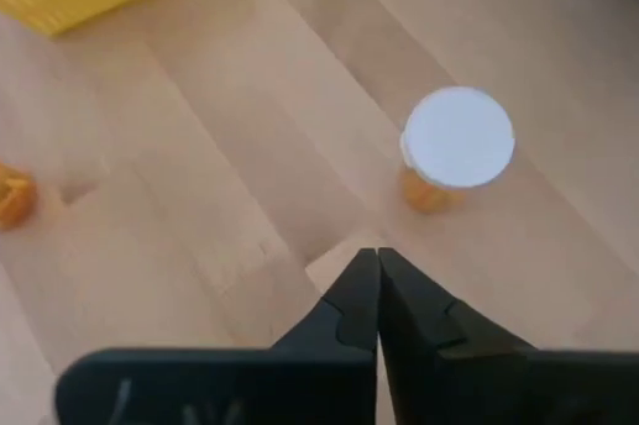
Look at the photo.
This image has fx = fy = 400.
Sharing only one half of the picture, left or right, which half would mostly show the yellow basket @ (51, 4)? left
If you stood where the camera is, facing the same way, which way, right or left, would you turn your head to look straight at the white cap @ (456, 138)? right
